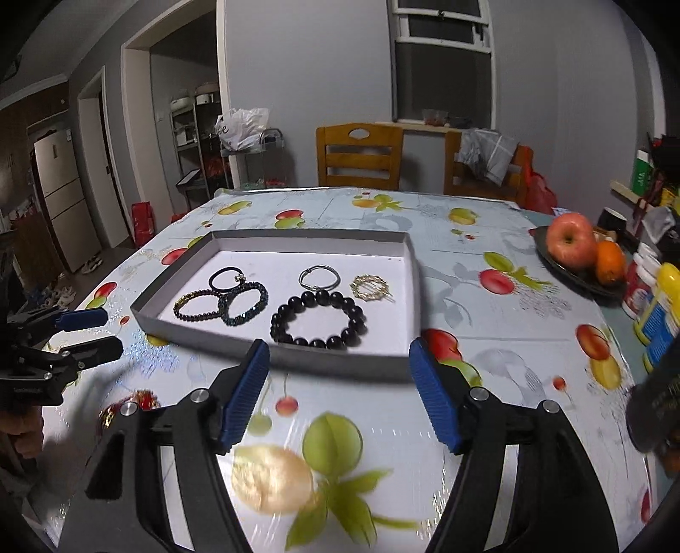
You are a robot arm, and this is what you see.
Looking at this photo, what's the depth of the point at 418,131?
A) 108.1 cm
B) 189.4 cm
A
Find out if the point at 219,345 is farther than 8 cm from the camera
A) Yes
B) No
A
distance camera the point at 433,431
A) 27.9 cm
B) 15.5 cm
B
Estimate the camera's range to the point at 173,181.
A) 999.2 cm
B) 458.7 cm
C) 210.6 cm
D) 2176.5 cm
C
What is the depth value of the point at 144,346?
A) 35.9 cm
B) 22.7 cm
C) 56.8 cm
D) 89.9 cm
B
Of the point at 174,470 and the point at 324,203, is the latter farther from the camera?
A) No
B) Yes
B
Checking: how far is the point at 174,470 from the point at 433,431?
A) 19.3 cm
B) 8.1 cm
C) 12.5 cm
A
